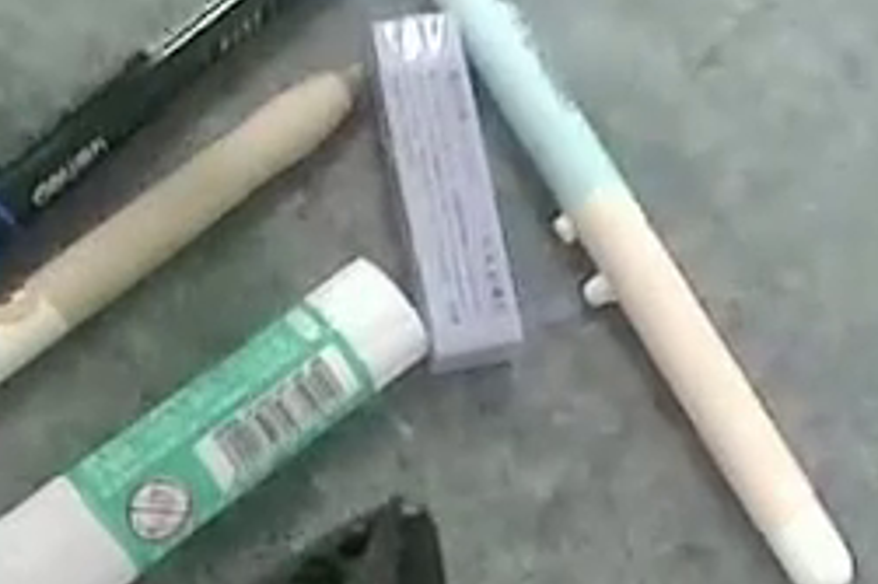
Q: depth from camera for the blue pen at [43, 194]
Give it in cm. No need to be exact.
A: 26
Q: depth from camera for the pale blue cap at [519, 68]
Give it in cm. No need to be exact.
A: 28
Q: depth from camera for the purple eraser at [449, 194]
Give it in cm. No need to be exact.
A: 27
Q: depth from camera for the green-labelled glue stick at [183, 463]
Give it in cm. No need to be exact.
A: 25
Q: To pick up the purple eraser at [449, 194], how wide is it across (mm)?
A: 16
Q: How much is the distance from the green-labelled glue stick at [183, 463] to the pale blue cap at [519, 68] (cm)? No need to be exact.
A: 9
